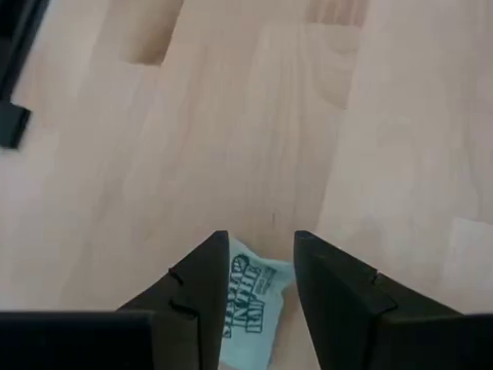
Where does the pale green packet sit laterally compared with the fingertips? Reply in plain English.
The lateral move that lines the hand up with the pale green packet is 0.003 meters right.
Given the gripper's current pointing direction, how far ahead of the fingertips is the pale green packet? Reply in plain English.
For the fingertips to be even with the pale green packet, the arm must advance 0.020 meters.
